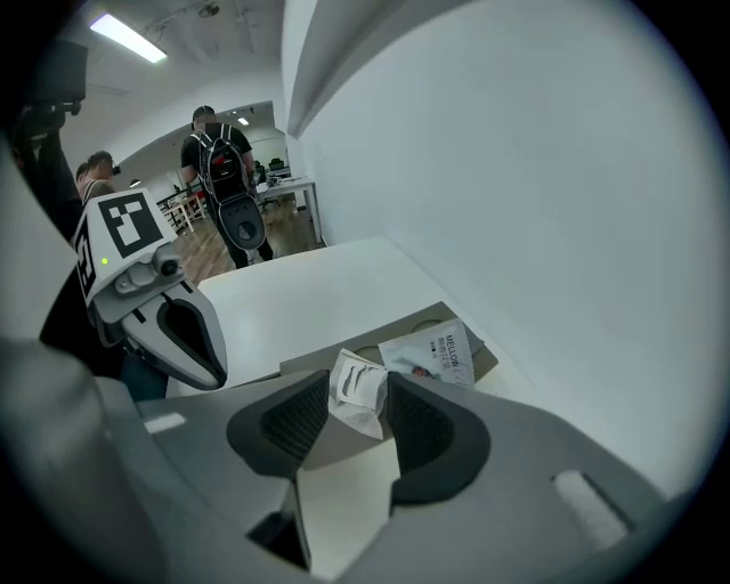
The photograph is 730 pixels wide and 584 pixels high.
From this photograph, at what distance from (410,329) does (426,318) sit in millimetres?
30

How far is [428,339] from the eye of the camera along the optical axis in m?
0.15

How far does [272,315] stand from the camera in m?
0.33

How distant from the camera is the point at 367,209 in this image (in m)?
0.65

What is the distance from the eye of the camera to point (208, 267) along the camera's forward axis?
194.6cm

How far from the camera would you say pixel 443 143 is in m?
0.25

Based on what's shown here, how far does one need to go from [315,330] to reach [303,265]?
0.22 metres

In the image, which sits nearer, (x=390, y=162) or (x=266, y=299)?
(x=266, y=299)

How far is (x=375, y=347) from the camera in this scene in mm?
200

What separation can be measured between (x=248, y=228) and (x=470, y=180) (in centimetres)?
161.9

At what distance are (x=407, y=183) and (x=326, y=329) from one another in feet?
1.27

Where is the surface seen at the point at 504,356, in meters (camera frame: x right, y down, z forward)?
(0.252, 0.121, 0.241)

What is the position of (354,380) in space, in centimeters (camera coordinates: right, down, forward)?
(-0.8, 9.0, 15.5)

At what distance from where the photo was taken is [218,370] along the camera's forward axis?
12.2cm

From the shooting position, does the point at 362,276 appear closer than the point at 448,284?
No

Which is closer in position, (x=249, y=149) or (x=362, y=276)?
(x=362, y=276)

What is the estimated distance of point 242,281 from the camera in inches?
16.31

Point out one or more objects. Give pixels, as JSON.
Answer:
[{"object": "cardboard", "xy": [343, 453]}]
